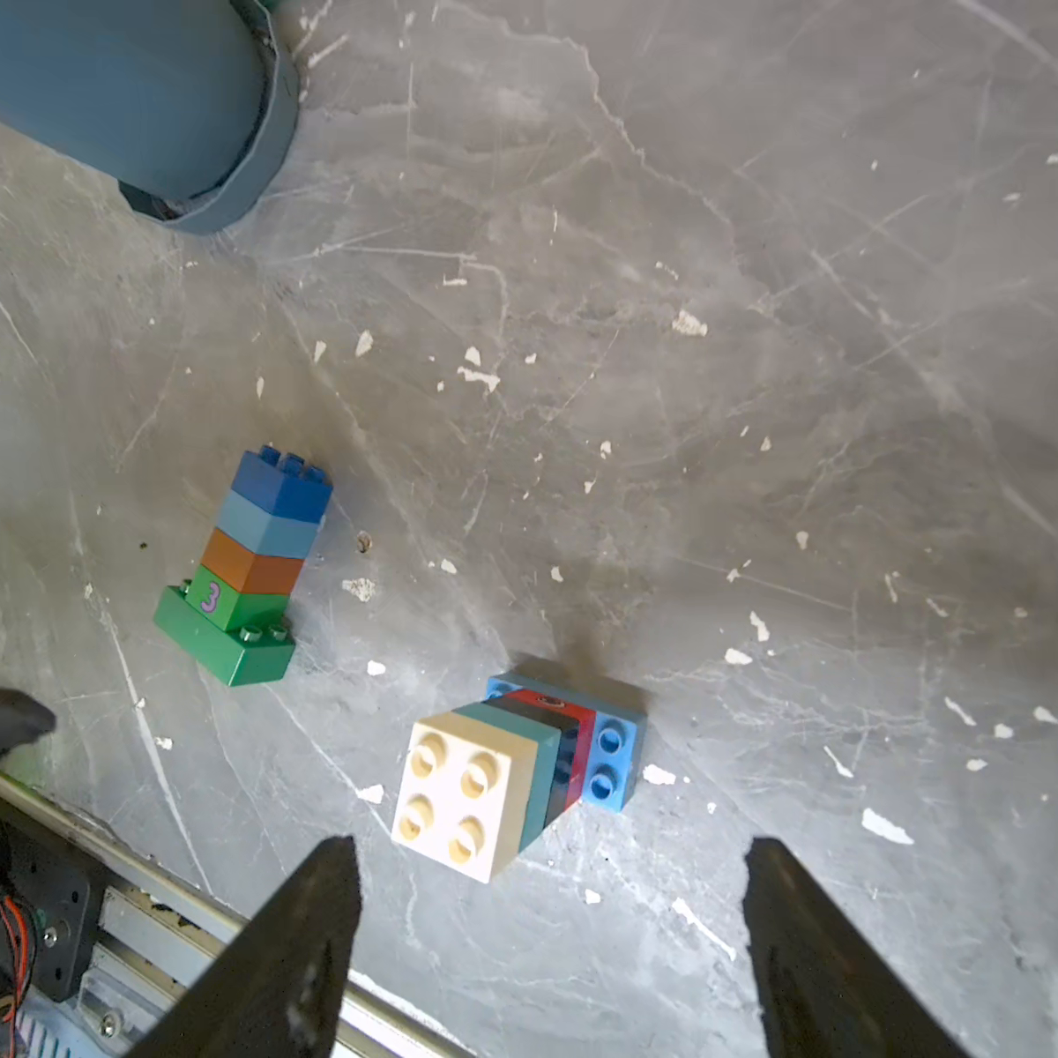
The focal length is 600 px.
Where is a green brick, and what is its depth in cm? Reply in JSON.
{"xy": [246, 655], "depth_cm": 27.9}
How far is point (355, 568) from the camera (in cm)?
29.8
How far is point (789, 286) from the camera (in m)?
0.24
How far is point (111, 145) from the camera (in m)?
0.31
